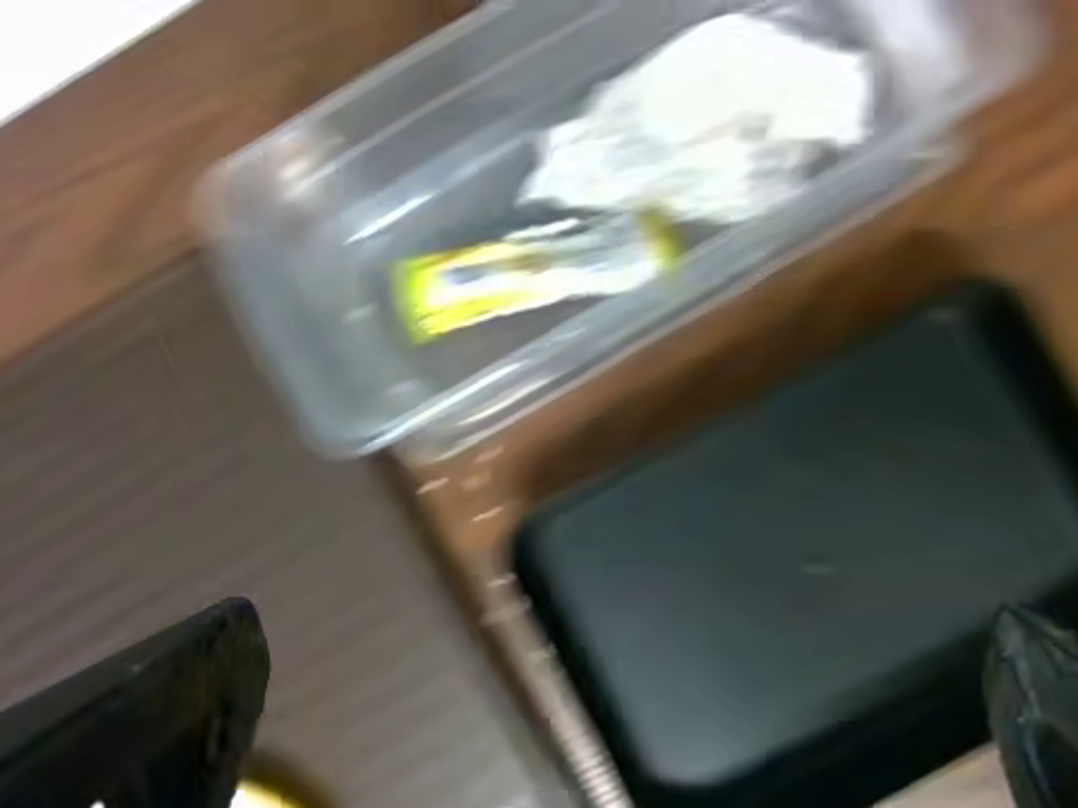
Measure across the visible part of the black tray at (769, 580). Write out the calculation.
True span ~ 19.4 cm
Opposite edges: (755, 403), (947, 761)
Span in the image = sqrt((947 - 755)**2 + (761 - 403)**2) = 406 px
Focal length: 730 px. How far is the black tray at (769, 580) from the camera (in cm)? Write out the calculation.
Depth = focal length * true span / span in the image = 730 * 19.4 / 406 = 34.9 cm
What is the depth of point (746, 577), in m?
0.364
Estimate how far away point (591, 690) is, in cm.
36.4
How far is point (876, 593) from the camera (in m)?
0.360
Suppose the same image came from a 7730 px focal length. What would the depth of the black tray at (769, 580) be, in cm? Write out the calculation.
Depth = focal length * true span / span in the image = 7730 * 19.4 / 406 = 369.4 cm
